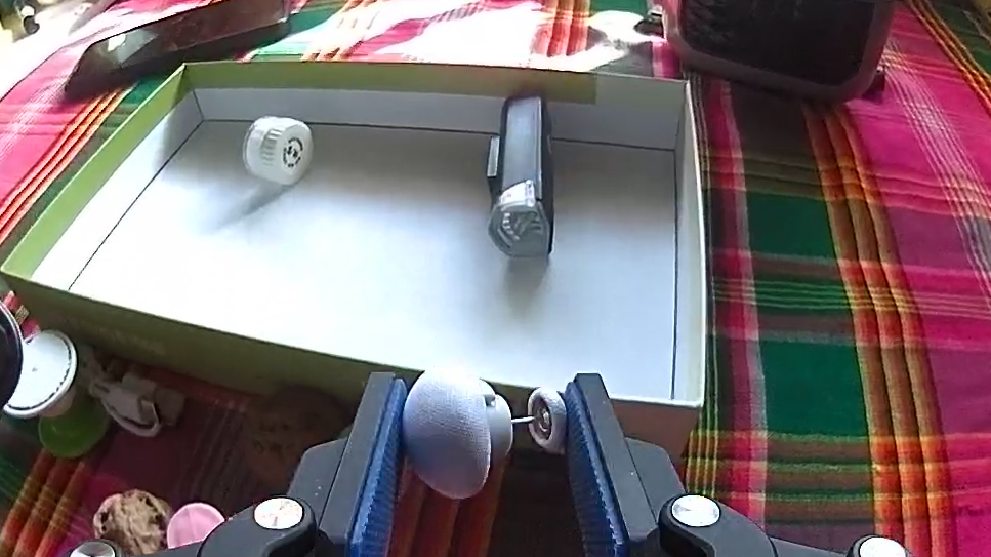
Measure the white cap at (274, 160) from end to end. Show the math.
Physical size ~ 2.9 cm
Opposite edges: (268, 185), (285, 117)
Size in the image = sqrt((285 - 268)**2 + (185 - 117)**2) = 70 px
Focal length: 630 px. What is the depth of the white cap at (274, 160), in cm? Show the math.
Distance from the camera = focal length * physical size / size in the image = 630 * 2.9 / 70 = 26.1 cm
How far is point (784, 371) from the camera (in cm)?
18.5
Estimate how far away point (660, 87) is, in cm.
24.3
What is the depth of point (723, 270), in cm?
21.8
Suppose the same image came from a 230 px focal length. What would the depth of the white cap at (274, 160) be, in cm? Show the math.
Distance from the camera = focal length * physical size / size in the image = 230 * 2.9 / 70 = 9.5 cm
